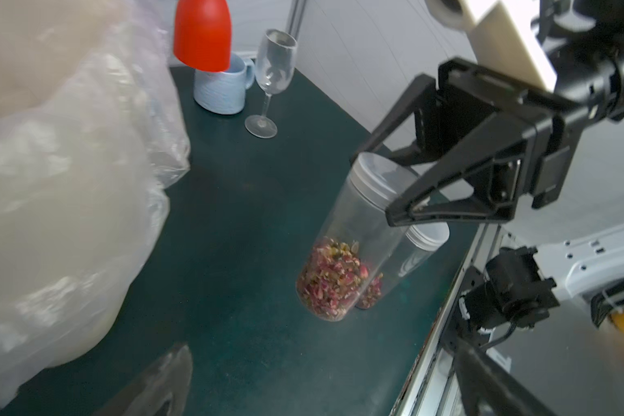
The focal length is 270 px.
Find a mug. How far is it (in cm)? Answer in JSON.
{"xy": [220, 92], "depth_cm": 52.9}
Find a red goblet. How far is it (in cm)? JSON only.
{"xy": [201, 24], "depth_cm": 36.9}
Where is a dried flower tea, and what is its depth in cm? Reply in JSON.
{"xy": [333, 274], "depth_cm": 20.5}
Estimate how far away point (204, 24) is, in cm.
36.9
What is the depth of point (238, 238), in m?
0.41
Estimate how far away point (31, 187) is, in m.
0.11
